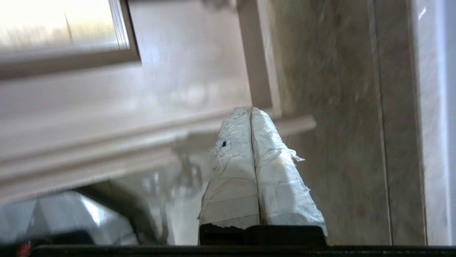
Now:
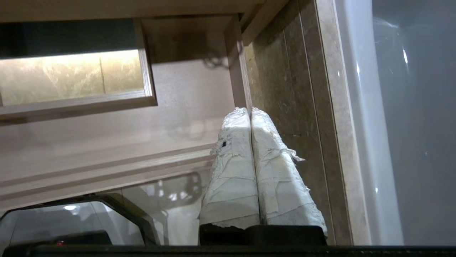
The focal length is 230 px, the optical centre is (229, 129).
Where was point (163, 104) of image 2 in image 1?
[149, 61]
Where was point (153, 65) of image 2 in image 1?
[131, 5]
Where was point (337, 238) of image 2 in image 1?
[396, 239]
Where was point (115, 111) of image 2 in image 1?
[81, 71]
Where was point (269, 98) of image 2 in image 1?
[292, 51]
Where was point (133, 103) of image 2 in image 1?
[106, 59]
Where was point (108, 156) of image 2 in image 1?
[78, 133]
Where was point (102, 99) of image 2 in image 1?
[51, 49]
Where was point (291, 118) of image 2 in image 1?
[328, 76]
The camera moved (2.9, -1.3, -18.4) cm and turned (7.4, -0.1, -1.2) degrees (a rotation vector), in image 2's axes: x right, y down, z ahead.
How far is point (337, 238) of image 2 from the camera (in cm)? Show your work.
In image 1: (396, 239)
Lens distortion: small
Without the rotation = (396, 239) rotated by (-7.4, 0.1, 1.2) degrees = (407, 282)
Disparity in x = 407 - 337 = 70 px
Pixels from centre = 407 - 229 = 178 px
Depth = (focal length * move right - pixels from centre * move ahead) / disparity = (230 * 2.9 - 178 * (-18.4)) / 70 = (667 - (-3275.2)) / 70 = 3942.2 / 70 = 56.3 cm
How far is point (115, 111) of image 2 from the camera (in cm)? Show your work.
In image 1: (81, 71)
Lens distortion: small
Without the rotation = (81, 71) rotated by (-7.4, 0.1, 1.2) degrees = (86, 99)
Disparity in x = 86 - 115 = -29 px
Pixels from centre = 86 - 229 = -143 px
Depth = (focal length * move right - pixels from centre * move ahead) / disparity = (230 * 2.9 - (-143) * (-18.4)) / (-29) = (667 - 2631.2) / (-29) = -1964.2 / (-29) = 67.7 cm
